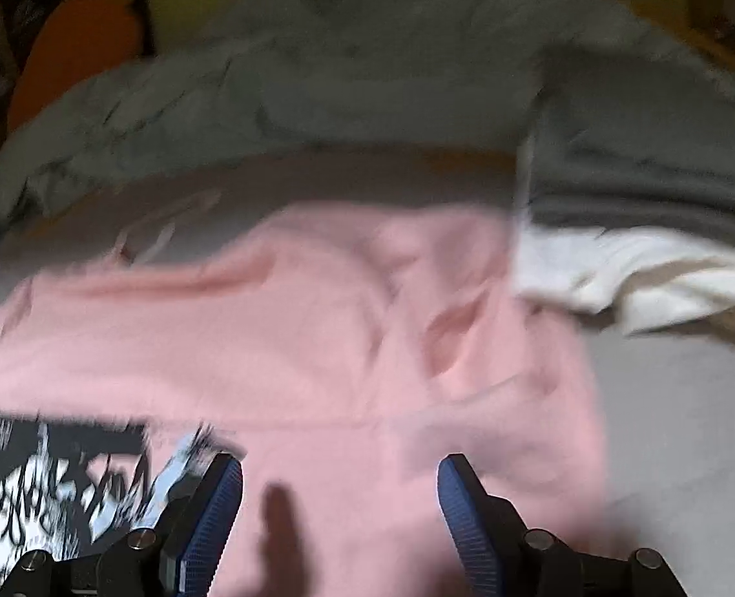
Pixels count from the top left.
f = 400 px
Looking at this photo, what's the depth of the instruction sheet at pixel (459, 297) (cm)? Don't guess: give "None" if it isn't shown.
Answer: None
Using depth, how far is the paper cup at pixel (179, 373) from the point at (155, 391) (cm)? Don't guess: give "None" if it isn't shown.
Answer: None
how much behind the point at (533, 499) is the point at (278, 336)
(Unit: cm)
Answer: 7.5 cm.
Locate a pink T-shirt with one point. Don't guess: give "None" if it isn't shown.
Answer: (341, 335)
